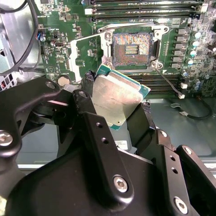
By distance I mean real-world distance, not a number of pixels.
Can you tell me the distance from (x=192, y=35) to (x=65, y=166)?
0.27 meters

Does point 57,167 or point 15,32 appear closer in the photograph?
point 57,167

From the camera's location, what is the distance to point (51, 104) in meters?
0.11

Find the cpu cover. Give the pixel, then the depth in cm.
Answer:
(116,97), 14.4 cm

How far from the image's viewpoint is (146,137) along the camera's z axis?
12.4cm

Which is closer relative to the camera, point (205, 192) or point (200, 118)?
point (205, 192)

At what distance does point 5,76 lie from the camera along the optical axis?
0.934ft

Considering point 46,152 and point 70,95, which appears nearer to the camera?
point 70,95

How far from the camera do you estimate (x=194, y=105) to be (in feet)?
1.02

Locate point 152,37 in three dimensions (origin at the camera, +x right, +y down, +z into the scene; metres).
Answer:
(0.066, -0.103, 0.263)

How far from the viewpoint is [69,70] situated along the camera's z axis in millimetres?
296

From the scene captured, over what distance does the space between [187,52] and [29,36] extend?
9.71 inches

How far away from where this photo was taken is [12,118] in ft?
0.24

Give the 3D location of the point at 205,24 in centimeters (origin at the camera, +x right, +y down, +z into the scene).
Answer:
(13.8, -11.9, 25.5)

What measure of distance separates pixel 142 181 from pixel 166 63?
24.6cm

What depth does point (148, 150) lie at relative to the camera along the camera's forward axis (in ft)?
0.37

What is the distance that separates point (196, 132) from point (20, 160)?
24.3 cm

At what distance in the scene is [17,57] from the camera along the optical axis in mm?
292
